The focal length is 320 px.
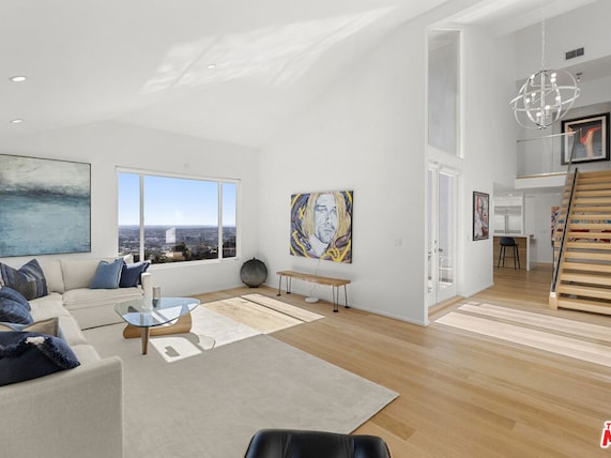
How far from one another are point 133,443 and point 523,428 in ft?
8.45

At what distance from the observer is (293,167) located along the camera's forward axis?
625 cm

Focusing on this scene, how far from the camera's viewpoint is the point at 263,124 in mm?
6157

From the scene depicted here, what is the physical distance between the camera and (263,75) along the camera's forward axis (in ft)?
15.1

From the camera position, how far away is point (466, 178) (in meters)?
5.72

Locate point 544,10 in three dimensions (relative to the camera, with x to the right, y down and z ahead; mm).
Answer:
(4124, -3780, 5507)

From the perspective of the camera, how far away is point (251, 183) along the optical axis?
6.94 m

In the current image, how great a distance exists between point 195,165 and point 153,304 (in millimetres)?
3064

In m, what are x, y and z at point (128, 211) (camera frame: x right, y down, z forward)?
(-2.93, -0.29, 5.40)

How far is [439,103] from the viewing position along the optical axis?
5.50m

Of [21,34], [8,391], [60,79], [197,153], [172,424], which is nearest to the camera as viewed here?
[8,391]

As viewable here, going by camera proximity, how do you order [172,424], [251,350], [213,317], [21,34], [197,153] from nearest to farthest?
[21,34] < [172,424] < [251,350] < [213,317] < [197,153]

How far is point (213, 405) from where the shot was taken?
2.47m

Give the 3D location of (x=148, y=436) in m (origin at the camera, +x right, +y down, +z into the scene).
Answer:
(-1.02, 1.35, 2.12)

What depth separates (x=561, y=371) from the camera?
301 cm

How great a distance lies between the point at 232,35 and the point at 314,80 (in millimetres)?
2344

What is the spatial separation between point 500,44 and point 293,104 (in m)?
5.17

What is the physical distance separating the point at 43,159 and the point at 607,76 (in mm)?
12132

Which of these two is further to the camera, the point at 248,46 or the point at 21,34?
the point at 248,46

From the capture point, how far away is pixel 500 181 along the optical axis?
23.5ft

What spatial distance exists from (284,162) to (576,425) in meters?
5.52

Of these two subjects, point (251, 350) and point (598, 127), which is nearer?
point (251, 350)

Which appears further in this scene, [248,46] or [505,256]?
[505,256]
